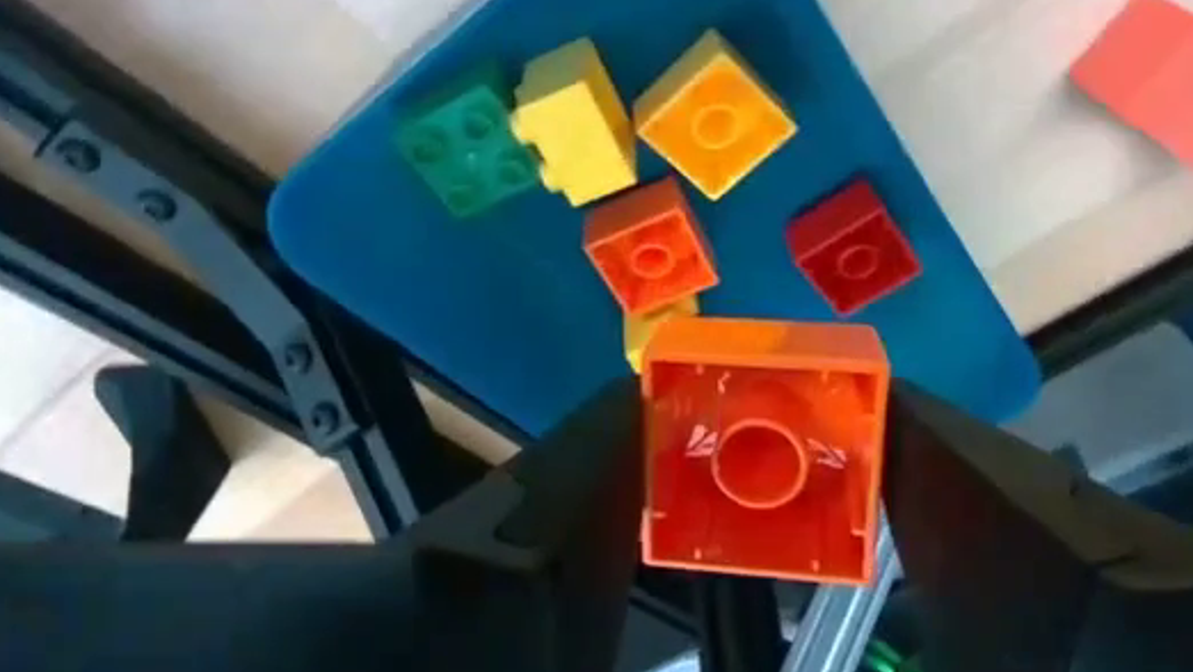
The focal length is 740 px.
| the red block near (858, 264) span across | 31 mm |
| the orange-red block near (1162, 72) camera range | 198 mm |
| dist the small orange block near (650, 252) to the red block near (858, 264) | 67 mm |
